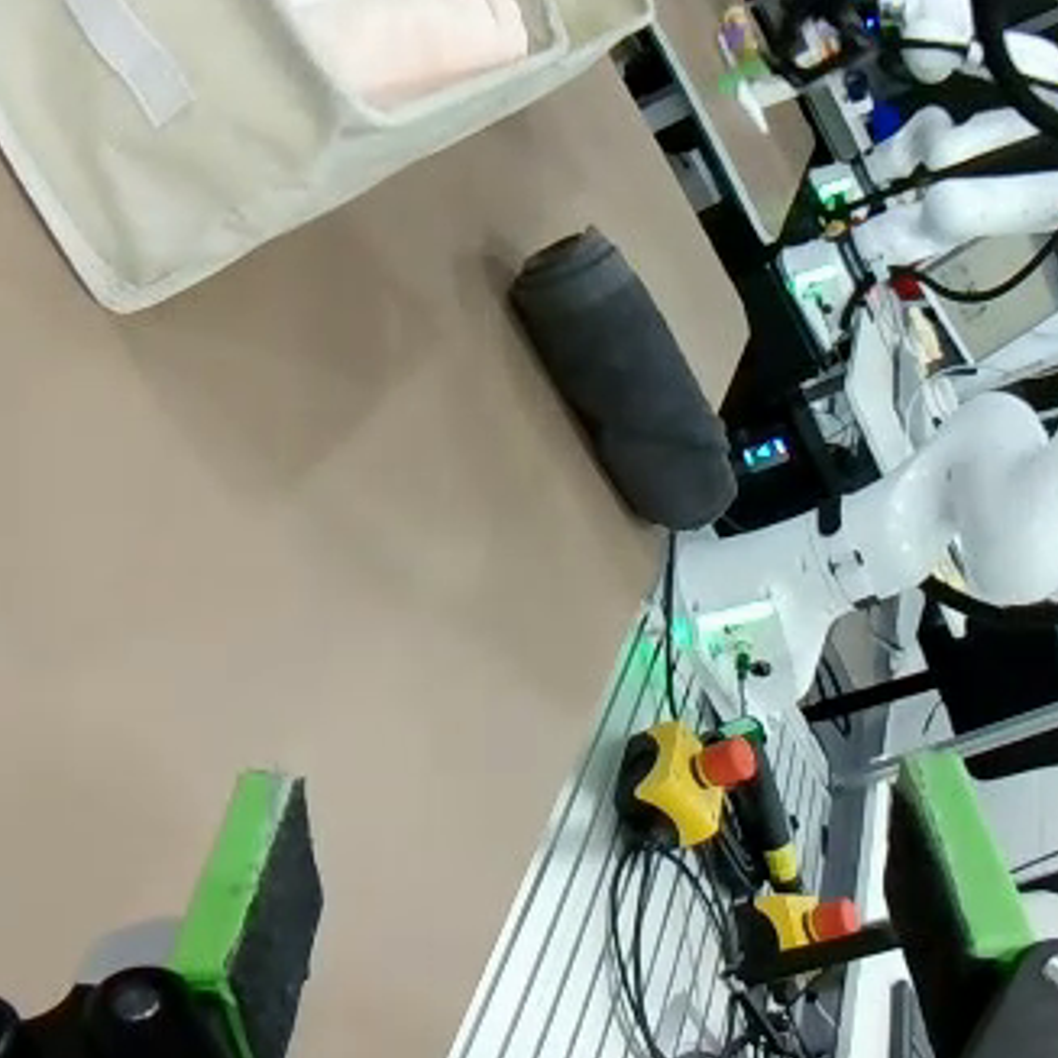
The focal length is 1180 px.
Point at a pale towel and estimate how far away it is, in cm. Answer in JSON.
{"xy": [399, 11], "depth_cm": 48.1}
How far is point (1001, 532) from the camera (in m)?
0.983
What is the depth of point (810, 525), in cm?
114.2
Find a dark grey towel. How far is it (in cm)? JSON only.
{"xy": [619, 373], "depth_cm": 72.6}
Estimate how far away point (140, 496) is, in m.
0.405
